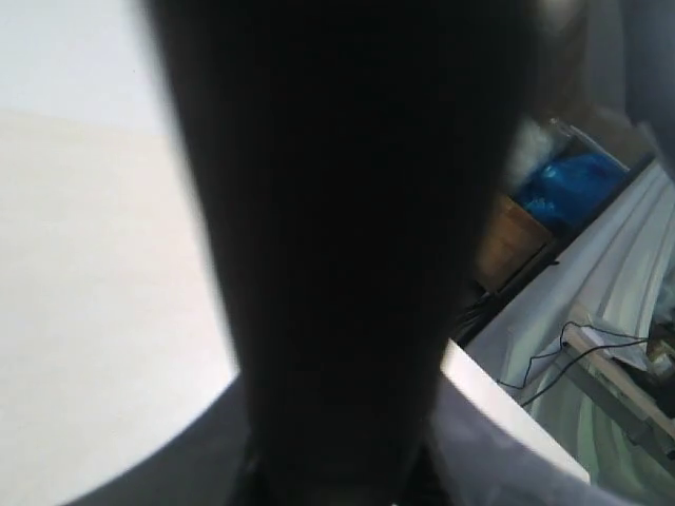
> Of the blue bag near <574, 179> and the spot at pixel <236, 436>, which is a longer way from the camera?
The blue bag near <574, 179>
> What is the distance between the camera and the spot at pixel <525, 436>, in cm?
69.4 cm
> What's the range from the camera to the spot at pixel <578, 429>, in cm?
245.5 cm
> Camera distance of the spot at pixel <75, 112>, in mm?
587 mm
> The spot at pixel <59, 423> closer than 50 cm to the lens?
Yep
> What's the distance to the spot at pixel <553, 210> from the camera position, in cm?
313.4 cm
